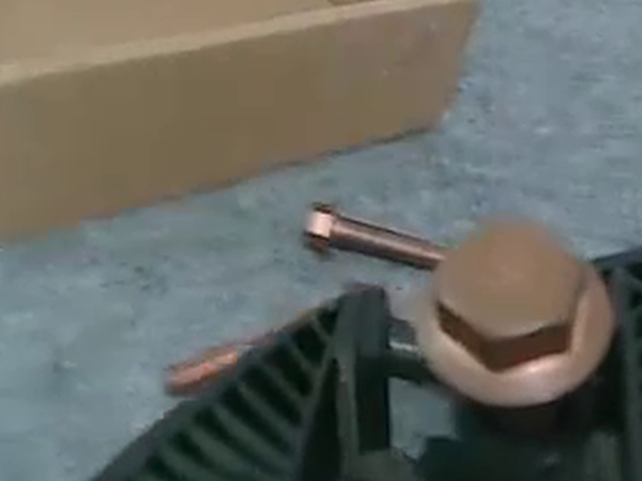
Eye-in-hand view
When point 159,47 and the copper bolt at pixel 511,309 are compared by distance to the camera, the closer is the copper bolt at pixel 511,309.
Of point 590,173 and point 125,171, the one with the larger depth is point 590,173.
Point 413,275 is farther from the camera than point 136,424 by 0.054 m.
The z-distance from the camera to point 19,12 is 0.424 m.
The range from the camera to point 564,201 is 0.401 m.
